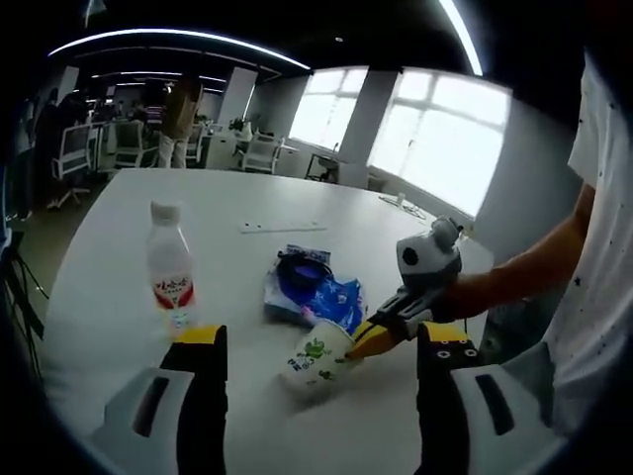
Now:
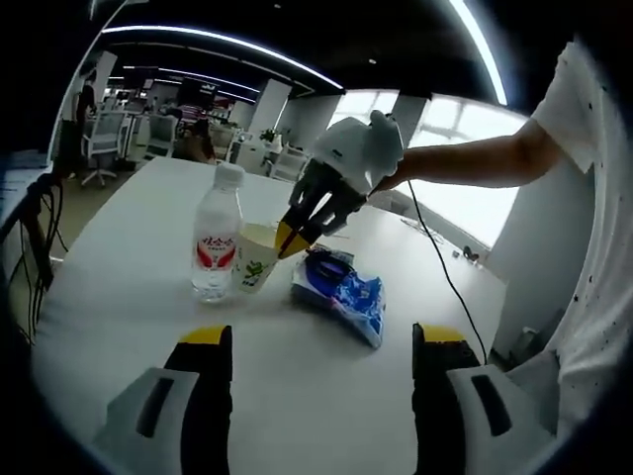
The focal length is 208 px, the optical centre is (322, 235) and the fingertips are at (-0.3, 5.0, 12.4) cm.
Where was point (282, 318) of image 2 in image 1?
[257, 339]
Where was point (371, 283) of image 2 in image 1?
[349, 286]
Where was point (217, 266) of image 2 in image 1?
[178, 306]
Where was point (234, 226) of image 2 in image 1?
[184, 265]
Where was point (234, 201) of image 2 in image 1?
[179, 237]
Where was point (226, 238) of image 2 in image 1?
[179, 280]
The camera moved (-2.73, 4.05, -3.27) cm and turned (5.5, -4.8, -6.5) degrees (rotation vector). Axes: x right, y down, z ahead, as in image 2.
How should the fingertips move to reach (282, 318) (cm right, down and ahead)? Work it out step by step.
In image 1: (257, 339)
Lens distortion: too large to triangulate
Depth ≈ 27.2 cm
Right of the camera ≈ -5.6 cm
Down from the camera ≈ 11.6 cm
From the fingertips = (right, down, depth) − fingertips = (-5.6, 11.6, 27.2) − (-0.3, 5.0, 12.4) = (-5.3, 6.6, 14.8) cm
Is that point where the fingertips would close? no
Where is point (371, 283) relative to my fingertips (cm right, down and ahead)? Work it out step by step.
In image 1: (349, 286)
Lens distortion: small
Without the rotation = (349, 286) rotated by (-5.5, 4.8, 6.5) degrees = (361, 312)
Parallax in y = 312 − 283 = 29 px
Pixels from centre = 312 − 235 = 77 px
Depth = (focal length × move down − pixels from centre × move ahead) / parallax = (208 × 4.05 − 77 × (-3.27)) / 29 = (842.4 − (-251.79)) / 29 = 1094.19 / 29 = 37.7 cm
Right of the camera ≈ 9.2 cm
Down from the camera ≈ 9.1 cm
From the fingertips = (right, down, depth) − fingertips = (9.2, 9.1, 37.7) − (-0.3, 5.0, 12.4) = (9.5, 4.1, 25.3) cm
Is that point where the fingertips would close? no
